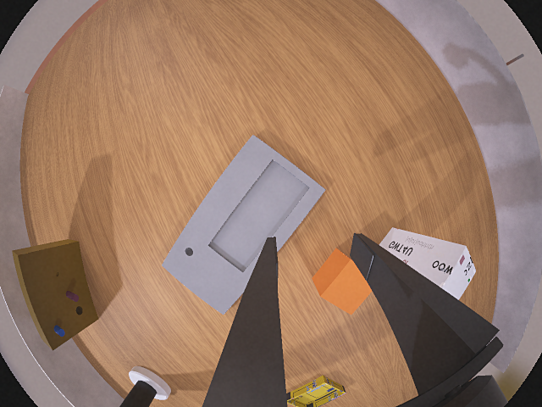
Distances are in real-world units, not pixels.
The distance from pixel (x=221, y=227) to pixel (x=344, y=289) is 13.5 centimeters.
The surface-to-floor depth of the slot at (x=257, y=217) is 0.4 centimeters.
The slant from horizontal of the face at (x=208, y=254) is 0 degrees.
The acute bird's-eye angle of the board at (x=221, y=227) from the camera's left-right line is 52 degrees.
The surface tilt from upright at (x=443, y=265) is 0 degrees.
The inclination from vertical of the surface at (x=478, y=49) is 0 degrees.
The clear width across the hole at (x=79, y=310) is 1.6 centimeters.
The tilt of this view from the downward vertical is 2 degrees.
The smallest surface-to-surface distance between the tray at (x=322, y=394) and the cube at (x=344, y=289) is 15.1 centimeters.
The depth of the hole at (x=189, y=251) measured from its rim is 0.5 centimeters.
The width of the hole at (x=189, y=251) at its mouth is 1.0 centimeters.
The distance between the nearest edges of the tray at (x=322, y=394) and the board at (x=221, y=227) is 18.7 centimeters.
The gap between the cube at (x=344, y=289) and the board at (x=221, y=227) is 5.0 centimeters.
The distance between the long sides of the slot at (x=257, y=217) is 4.6 centimeters.
